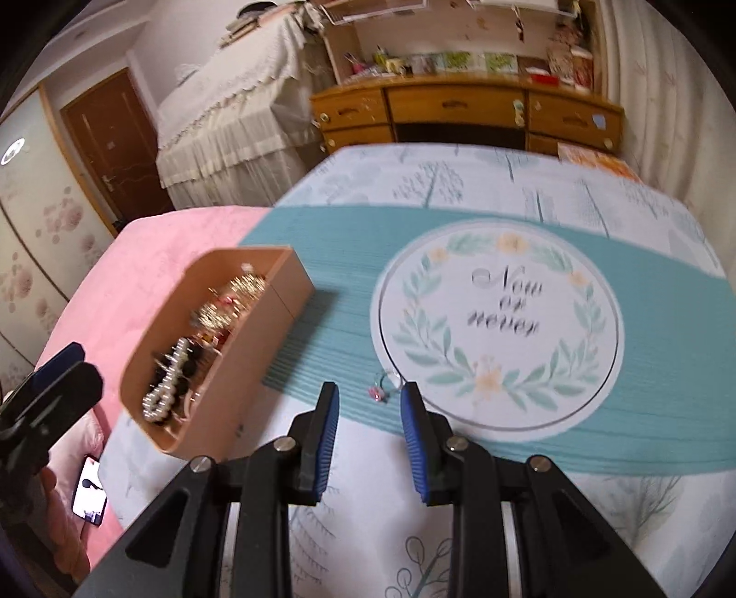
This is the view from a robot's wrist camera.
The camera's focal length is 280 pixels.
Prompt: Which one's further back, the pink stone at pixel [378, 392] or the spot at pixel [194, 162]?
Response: the spot at pixel [194, 162]

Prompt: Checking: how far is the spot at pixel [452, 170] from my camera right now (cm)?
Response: 32.6 cm

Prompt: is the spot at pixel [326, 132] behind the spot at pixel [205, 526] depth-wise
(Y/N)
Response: Y

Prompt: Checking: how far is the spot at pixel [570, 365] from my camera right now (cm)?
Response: 14.8 cm

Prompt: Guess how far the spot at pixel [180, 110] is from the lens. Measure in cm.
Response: 117.0 cm

